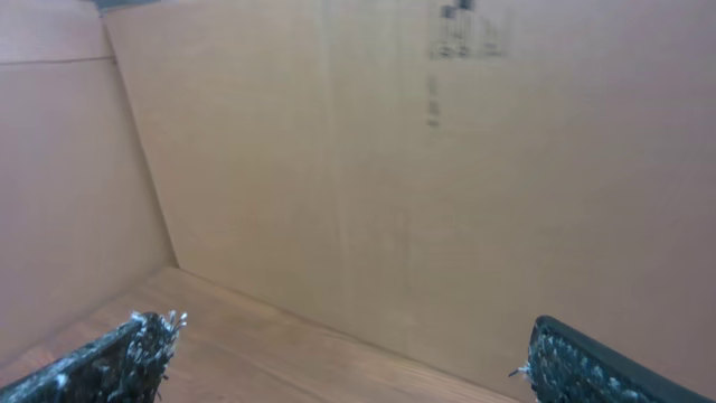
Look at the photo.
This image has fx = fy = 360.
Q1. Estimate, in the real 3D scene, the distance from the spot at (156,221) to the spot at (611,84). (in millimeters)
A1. It comes to 1233 mm.

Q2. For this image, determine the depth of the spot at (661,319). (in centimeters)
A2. Looks like 49.9 cm.

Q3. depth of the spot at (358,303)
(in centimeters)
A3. I'd estimate 81.0 cm.

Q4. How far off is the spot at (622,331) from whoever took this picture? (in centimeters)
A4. The camera is 53.3 cm from the spot at (622,331).

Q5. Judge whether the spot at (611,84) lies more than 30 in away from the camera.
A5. no

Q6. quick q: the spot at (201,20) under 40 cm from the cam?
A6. no

